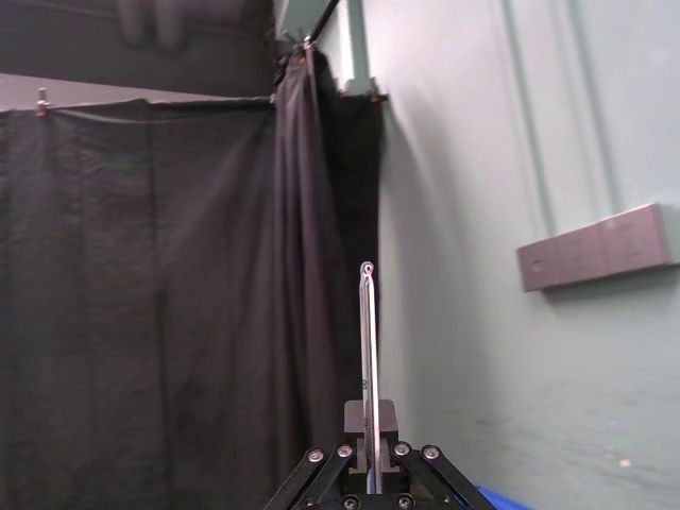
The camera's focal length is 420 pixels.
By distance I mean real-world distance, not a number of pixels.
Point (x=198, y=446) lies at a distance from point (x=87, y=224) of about 2 ft.
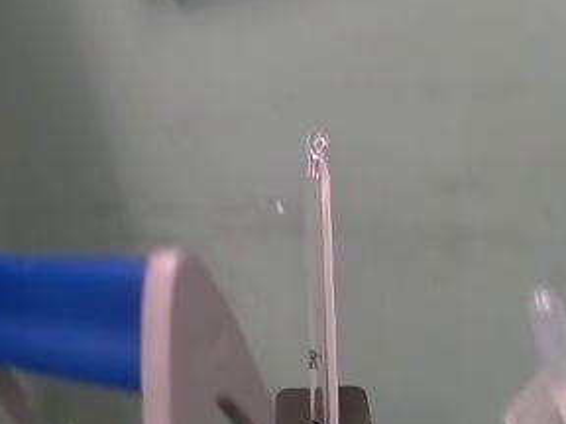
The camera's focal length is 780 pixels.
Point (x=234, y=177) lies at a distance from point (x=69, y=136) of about 1 ft.
